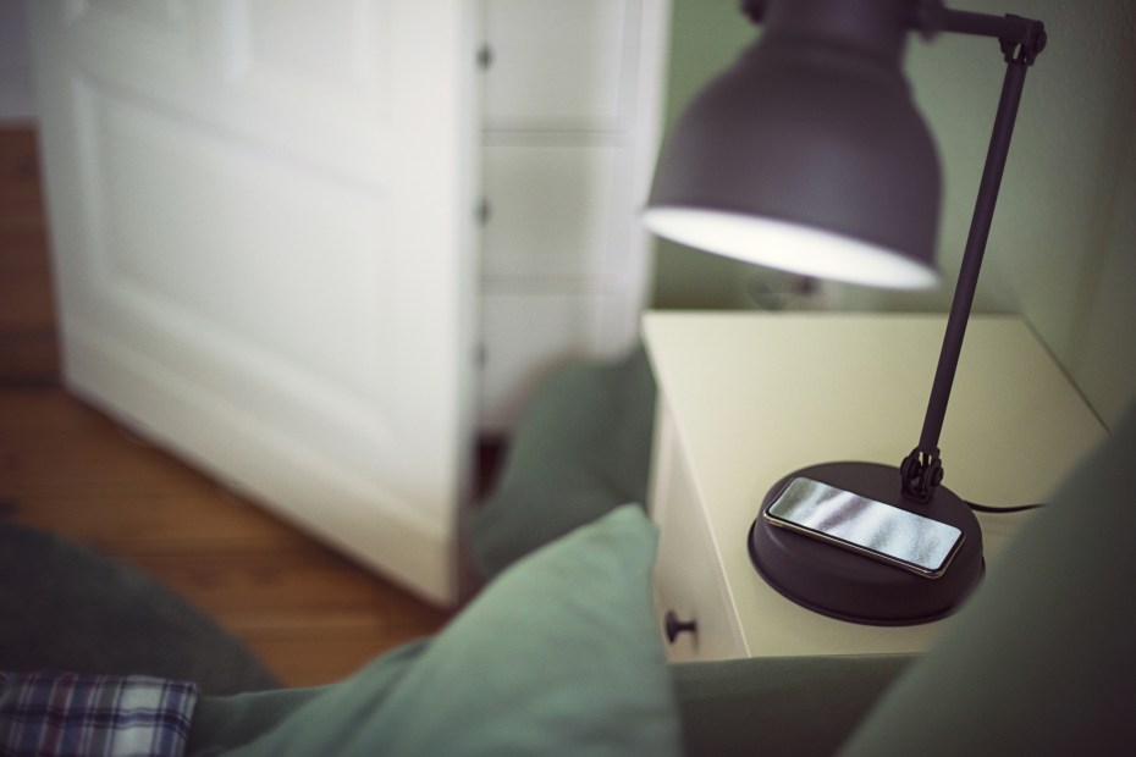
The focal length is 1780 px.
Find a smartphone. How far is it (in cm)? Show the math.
Location: (865, 525)
Edges: (775, 501), (955, 552)
Span in pixels = √((955 - 775)² + (552 - 501)²) = 187 px
Actual span ≈ 13.3 cm
Distance = focal length · actual span / span in pixels = 1780 · 13.3 / 187 = 126.6 cm
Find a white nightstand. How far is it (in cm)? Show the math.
Location: (832, 415)
Edges: (652, 514), (1059, 368)
Span in pixels = √((1059 - 652)² + (514 - 368)²) = 432 px
Actual span ≈ 36.1 cm
Distance = focal length · actual span / span in pixels = 1780 · 36.1 / 432 = 148.7 cm
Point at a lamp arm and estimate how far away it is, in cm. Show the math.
Location: (963, 300)
Edges: (915, 498), (1029, 22)
Span in pixels = √((1029 - 915)² + (498 - 22)²) = 489 px
Actual span ≈ 33.7 cm
Distance = focal length · actual span / span in pixels = 1780 · 33.7 / 489 = 122.7 cm
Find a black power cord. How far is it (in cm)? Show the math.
Location: (1002, 508)
Edges: (966, 504), (1044, 506)
Span in pixels = √((1044 - 966)² + (506 - 504)²) = 78 px
Actual span ≈ 5.9 cm
Distance = focal length · actual span / span in pixels = 1780 · 5.9 / 78 = 134.6 cm
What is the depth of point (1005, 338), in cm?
158.4
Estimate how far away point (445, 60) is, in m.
1.818
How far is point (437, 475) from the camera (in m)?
2.108
